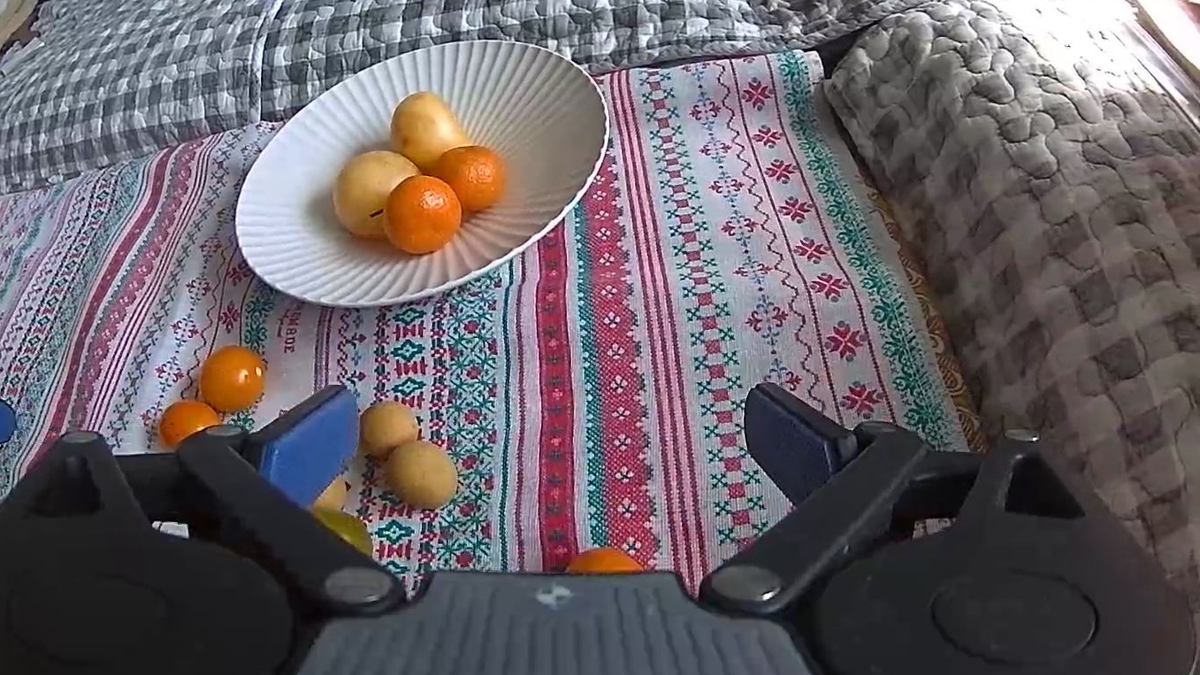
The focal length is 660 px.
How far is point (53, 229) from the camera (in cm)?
43.9
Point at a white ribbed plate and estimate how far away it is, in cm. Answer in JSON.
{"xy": [519, 99], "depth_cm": 38.0}
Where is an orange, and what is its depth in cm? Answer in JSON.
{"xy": [421, 210], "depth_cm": 30.3}
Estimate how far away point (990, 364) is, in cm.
22.8
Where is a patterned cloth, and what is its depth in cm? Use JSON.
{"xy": [1094, 250], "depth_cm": 19.3}
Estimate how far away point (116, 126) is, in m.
0.464
